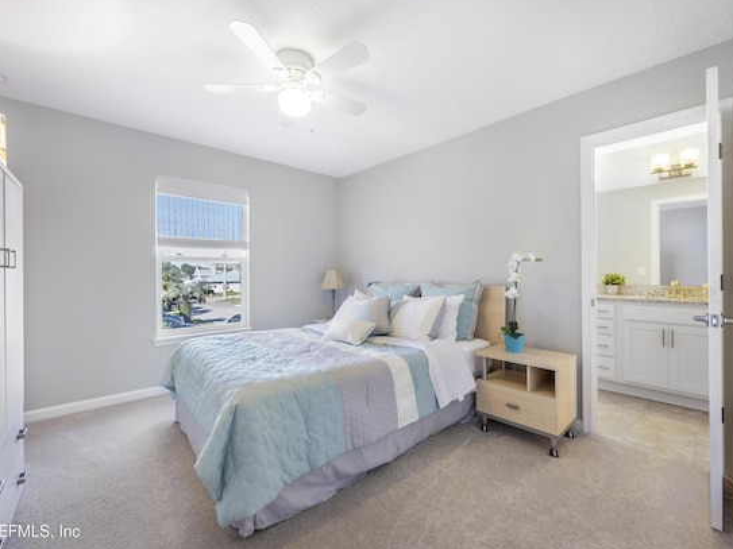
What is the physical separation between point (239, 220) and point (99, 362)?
1.96m

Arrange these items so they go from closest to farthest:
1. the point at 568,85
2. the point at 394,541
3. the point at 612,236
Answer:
the point at 394,541 → the point at 568,85 → the point at 612,236

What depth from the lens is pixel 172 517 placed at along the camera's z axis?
1687 millimetres

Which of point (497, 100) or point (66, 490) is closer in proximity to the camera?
point (66, 490)

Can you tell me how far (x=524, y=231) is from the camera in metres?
2.90

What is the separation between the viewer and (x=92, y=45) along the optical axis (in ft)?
6.48

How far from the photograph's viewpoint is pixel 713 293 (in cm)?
153

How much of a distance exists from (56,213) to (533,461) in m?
4.20

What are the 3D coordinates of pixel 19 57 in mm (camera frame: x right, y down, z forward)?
(-2253, -1414, 2109)

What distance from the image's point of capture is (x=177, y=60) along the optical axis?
2130 millimetres

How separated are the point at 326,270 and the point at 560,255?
3007 millimetres

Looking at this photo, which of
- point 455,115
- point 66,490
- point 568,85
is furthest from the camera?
point 455,115

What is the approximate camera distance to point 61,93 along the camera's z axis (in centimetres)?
256

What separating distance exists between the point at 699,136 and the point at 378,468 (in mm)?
4212

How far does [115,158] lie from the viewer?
311 centimetres

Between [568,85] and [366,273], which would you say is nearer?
[568,85]

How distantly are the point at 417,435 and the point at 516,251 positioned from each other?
1.76 meters

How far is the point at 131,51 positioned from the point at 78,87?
803mm

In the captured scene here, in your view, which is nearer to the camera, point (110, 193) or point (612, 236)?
point (110, 193)

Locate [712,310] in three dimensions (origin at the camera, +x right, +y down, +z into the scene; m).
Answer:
(1.58, 0.16, 1.52)

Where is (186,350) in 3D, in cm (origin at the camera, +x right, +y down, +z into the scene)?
(-137, 57, 252)

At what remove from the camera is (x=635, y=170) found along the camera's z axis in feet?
12.2

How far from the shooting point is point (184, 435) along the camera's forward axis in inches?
99.7
